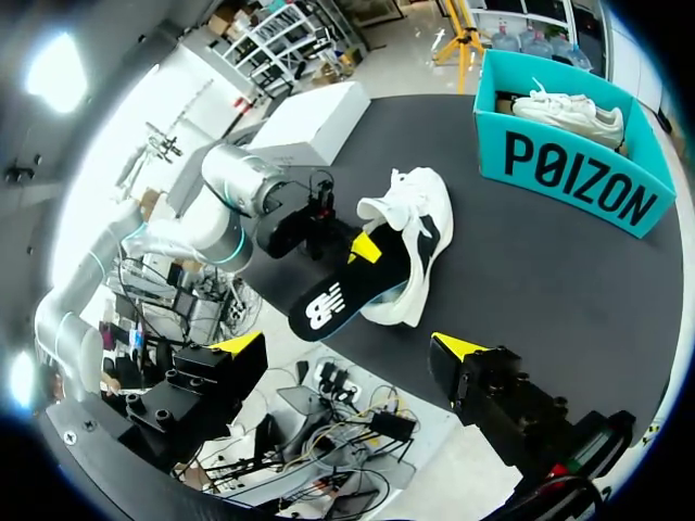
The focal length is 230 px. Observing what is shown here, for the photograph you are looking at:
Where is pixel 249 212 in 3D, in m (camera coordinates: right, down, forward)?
(-0.162, -0.071, 0.343)

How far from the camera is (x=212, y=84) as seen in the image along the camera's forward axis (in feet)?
8.733

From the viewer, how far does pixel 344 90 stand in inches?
21.68

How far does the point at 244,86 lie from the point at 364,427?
5.590 m

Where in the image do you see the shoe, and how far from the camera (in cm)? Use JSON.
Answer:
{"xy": [424, 212], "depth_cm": 33.8}

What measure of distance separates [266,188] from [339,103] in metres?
0.393

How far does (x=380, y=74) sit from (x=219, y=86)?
3.321 meters

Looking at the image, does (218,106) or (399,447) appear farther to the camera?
(218,106)

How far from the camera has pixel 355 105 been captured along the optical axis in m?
0.585

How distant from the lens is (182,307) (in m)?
1.550

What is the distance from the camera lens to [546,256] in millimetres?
273

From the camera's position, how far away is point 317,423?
2.927ft

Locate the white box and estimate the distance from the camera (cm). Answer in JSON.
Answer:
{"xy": [316, 121], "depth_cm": 54.4}

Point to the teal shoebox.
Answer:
[565, 175]

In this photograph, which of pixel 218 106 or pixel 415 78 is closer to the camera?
pixel 415 78

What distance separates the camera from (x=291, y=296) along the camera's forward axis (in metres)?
0.505

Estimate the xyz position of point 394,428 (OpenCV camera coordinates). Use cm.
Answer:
(20.2, 76.8, 80.2)

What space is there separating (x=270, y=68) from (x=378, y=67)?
2.388 m

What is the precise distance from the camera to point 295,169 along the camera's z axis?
26.57 inches

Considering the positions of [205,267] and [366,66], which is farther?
[366,66]

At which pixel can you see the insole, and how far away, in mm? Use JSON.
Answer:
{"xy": [331, 303], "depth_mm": 260}
